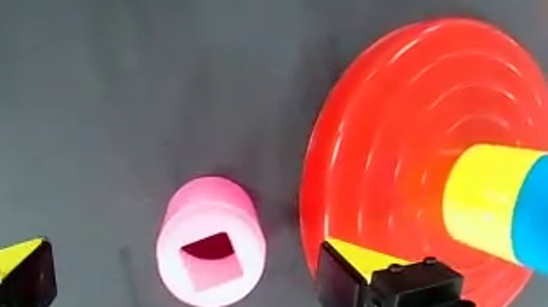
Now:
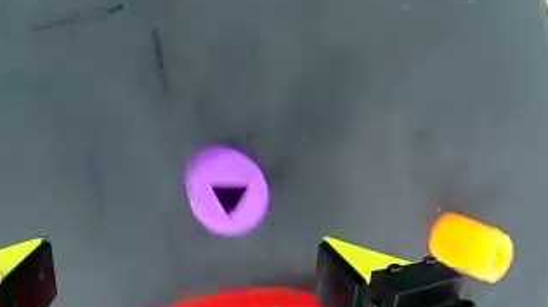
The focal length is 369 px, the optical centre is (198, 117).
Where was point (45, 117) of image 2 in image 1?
out of view
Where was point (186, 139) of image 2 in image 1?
out of view
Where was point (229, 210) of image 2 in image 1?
out of view
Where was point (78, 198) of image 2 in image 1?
out of view
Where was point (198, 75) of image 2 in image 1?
out of view
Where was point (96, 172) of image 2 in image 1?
out of view
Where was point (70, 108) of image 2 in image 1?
out of view
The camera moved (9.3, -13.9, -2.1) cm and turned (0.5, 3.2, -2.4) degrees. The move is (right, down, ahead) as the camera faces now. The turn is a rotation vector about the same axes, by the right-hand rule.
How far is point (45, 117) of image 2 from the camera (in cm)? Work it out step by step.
Match in image 1: out of view, so can't triangulate
Estimated depth ≈ 18.9 cm
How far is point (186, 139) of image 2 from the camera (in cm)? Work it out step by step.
Match in image 1: out of view, so can't triangulate
Estimated depth ≈ 18.9 cm
